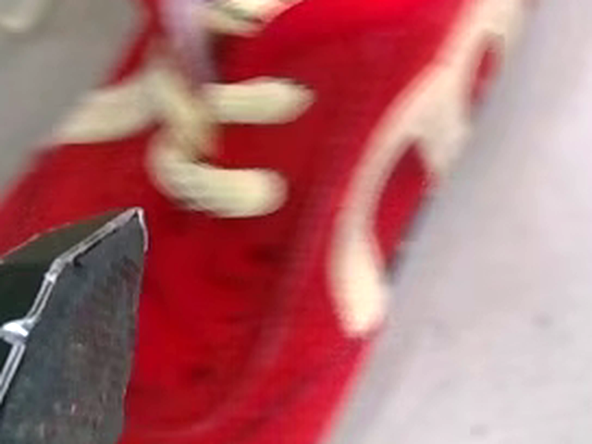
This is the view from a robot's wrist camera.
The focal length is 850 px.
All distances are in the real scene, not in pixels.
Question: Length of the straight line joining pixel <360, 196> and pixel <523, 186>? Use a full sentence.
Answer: Measured point to point, pixel <360, 196> and pixel <523, 186> are 1.7 inches apart.

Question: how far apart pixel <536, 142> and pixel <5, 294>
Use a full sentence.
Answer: The vector from pixel <536, 142> to pixel <5, 294> has a length of 4.1 inches.

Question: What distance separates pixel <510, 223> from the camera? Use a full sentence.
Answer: The estimated depth of pixel <510, 223> from the camera is 5.9 inches.

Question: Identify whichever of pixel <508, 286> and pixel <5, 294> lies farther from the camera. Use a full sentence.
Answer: Measured from the camera, the farther of pixel <508, 286> and pixel <5, 294> is pixel <508, 286>.

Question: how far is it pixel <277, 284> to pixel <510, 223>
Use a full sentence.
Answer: Measured point to point, pixel <277, 284> and pixel <510, 223> are 1.9 inches apart.

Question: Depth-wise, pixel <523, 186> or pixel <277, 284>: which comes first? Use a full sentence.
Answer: Of pixel <523, 186> and pixel <277, 284>, nearest the camera position is pixel <277, 284>.

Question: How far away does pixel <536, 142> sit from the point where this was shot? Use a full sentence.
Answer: Pixel <536, 142> lies at roughly 5.9 inches from the camera.

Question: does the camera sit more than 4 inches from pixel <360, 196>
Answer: Yes.

